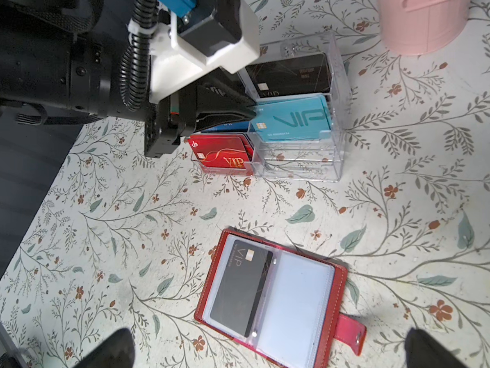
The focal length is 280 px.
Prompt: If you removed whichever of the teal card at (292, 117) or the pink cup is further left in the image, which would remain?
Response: The pink cup.

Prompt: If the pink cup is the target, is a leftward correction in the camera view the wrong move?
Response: Yes.

